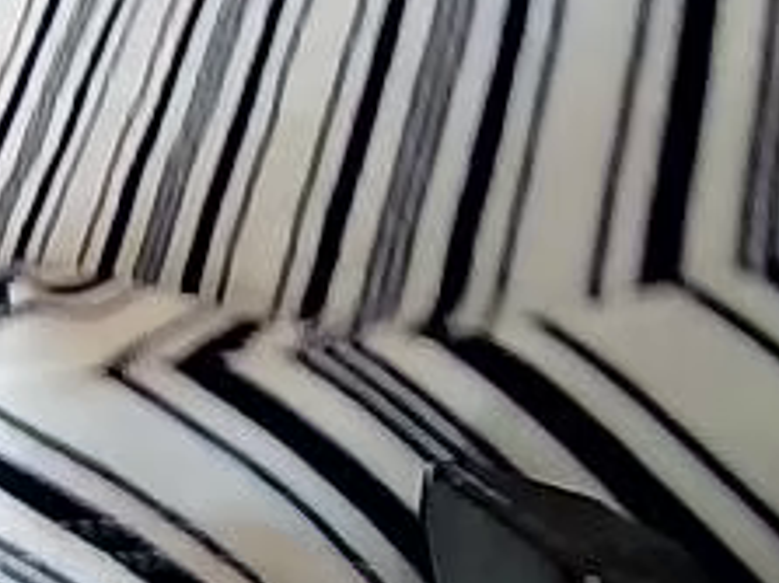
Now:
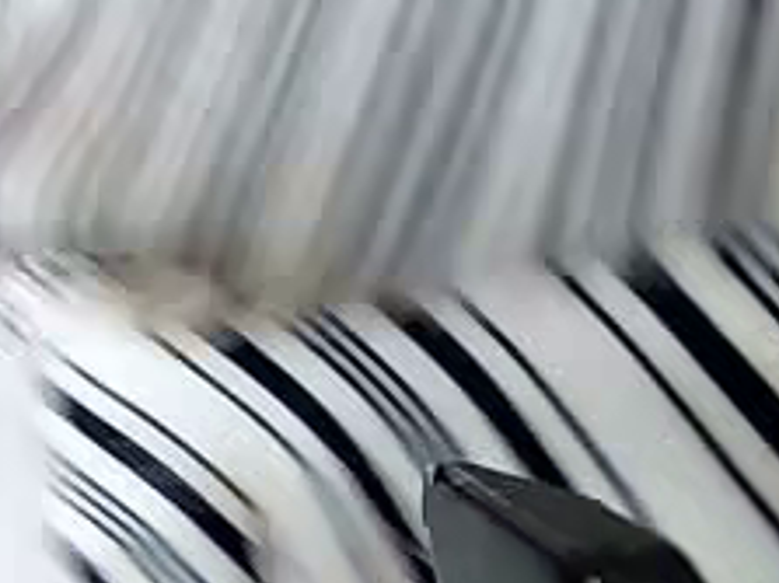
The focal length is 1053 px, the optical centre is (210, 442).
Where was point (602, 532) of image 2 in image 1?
on the gripper
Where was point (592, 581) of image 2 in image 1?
on the gripper
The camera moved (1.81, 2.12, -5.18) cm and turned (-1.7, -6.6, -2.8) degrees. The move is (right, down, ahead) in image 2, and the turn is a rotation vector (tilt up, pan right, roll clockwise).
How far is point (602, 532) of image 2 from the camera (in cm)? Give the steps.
In image 1: it moves with the camera, so can't triangulate
Depth: about 7.3 cm
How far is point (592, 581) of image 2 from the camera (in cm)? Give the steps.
In image 1: it moves with the camera, so can't triangulate
Depth: about 6.8 cm
